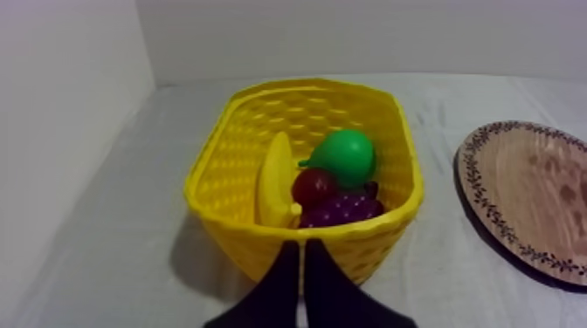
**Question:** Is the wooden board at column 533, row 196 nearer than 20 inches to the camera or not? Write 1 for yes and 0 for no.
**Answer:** 1

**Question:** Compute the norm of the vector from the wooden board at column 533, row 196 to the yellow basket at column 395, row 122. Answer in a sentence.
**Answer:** The 3D distance between the wooden board at column 533, row 196 and the yellow basket at column 395, row 122 comes to 8.3 inches.

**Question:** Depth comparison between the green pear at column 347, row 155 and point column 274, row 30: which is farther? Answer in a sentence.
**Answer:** For the green pear at column 347, row 155 versus point column 274, row 30, the deeper object is point column 274, row 30.

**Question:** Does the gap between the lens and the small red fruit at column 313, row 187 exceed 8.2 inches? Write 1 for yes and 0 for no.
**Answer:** 1

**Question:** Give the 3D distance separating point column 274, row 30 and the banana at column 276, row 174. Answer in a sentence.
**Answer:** The distance from point column 274, row 30 to the banana at column 276, row 174 is 14.0 inches.

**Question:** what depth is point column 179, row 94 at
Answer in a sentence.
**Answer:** Point column 179, row 94 is at a depth of 25.6 inches.

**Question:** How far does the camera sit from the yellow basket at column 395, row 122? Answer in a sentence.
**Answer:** The camera sees the yellow basket at column 395, row 122 at a depth of 13.1 inches.

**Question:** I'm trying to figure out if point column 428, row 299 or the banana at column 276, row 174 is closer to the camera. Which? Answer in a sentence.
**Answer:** Depth-wise, of point column 428, row 299 and the banana at column 276, row 174, the nearer is point column 428, row 299.

